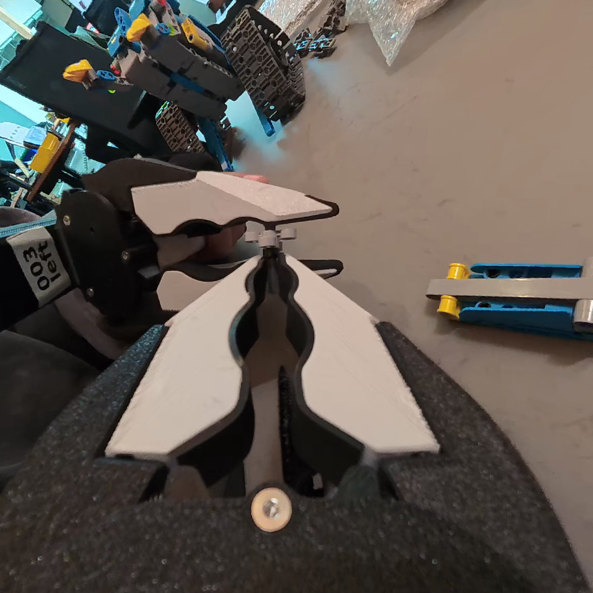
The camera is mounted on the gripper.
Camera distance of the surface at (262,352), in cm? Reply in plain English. Maybe 24.1cm.
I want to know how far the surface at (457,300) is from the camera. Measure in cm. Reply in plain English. 15.8cm, roughly.
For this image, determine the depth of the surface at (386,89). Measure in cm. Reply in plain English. 26.8cm, roughly.
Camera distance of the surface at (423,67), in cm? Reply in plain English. Approximately 25.0cm.
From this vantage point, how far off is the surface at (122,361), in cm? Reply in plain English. It's 8.0cm away.
